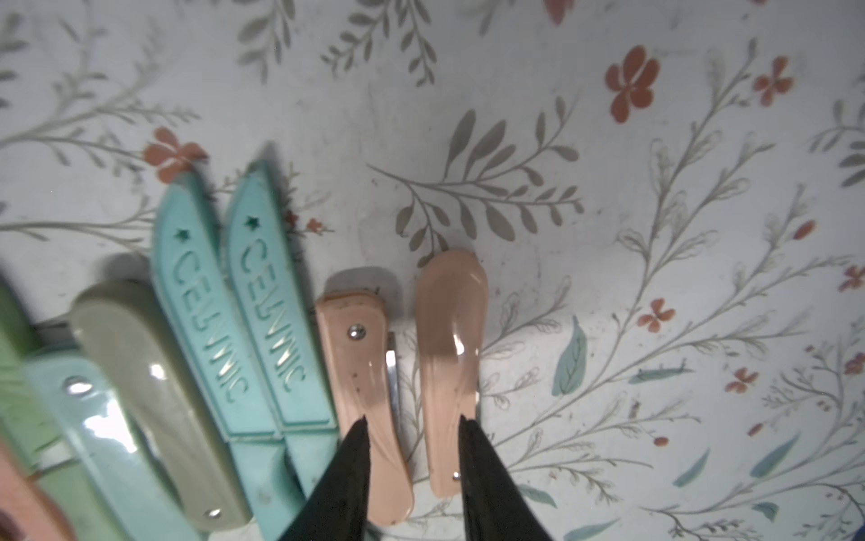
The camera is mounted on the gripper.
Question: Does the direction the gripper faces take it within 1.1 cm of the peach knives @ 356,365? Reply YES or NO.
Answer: NO

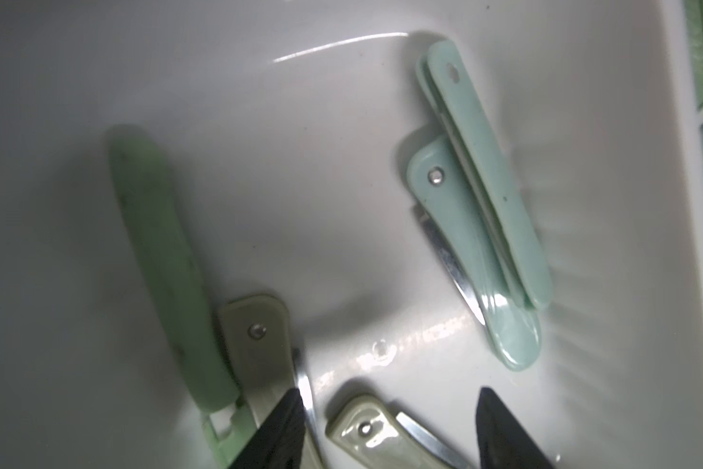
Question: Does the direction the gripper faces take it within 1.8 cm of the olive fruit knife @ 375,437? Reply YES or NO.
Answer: NO

